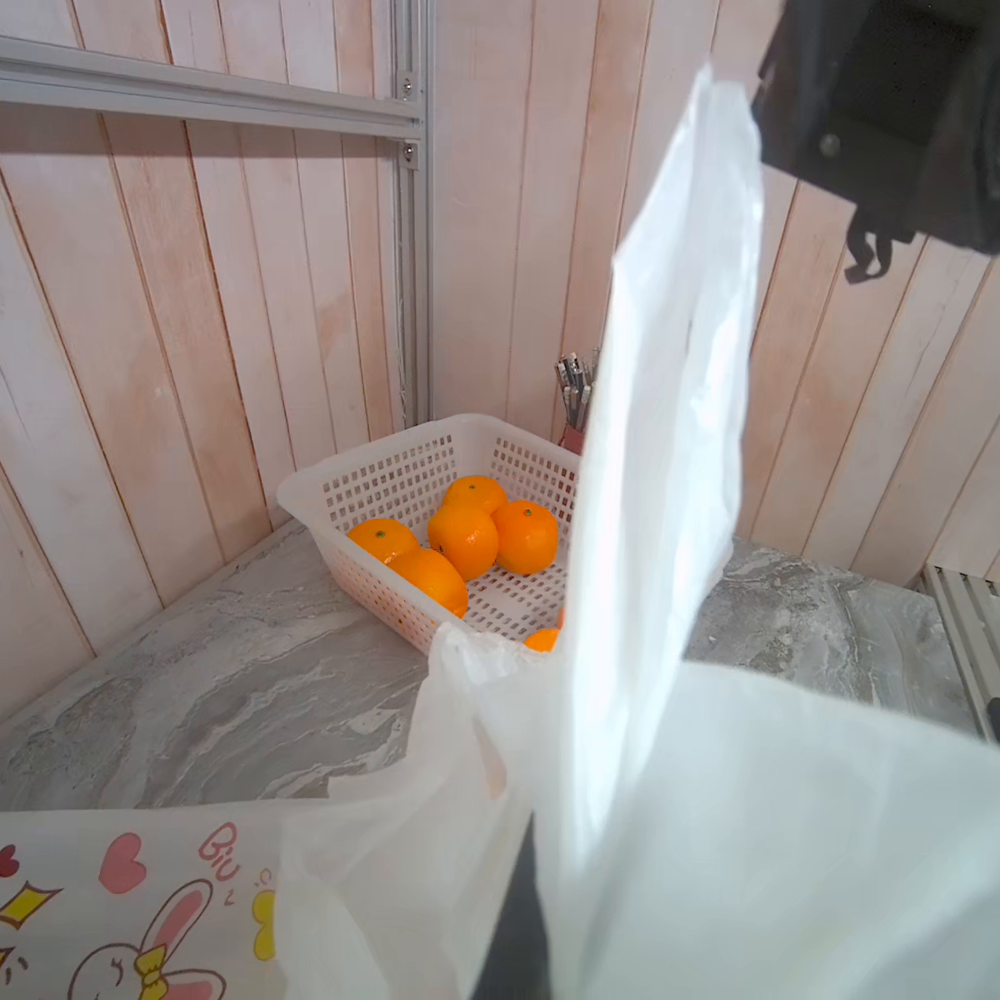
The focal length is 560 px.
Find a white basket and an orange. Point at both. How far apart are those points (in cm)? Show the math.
White basket: at (387, 477), depth ~ 56.7 cm
Orange: at (527, 526), depth ~ 56.0 cm
Difference in the image plane ~ 14.9 cm
Depth difference = 56.7 - 56.0 = 0.7 cm
Total distance = sqrt(difference in the image plane**2 + depth difference**2) = sqrt(14.9**2 + 0.7**2) = 14.9 cm
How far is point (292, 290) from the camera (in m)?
0.579
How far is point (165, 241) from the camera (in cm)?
45.2
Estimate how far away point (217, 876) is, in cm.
33.6
